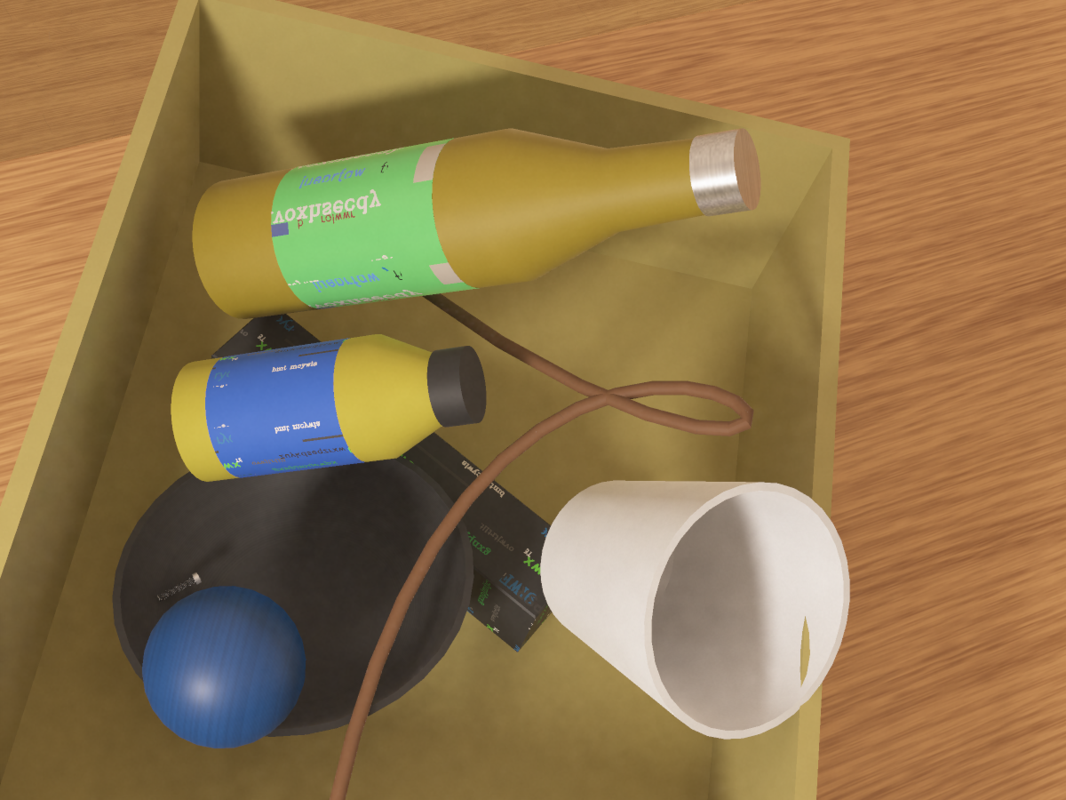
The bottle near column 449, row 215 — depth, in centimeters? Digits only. 59.1
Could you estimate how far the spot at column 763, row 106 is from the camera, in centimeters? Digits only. 85.8
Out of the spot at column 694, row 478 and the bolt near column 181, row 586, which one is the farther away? spot at column 694, row 478
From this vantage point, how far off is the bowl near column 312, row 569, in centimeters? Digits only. 64.6
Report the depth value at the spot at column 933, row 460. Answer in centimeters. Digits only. 76.8
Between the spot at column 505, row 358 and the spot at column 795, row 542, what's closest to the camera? spot at column 795, row 542
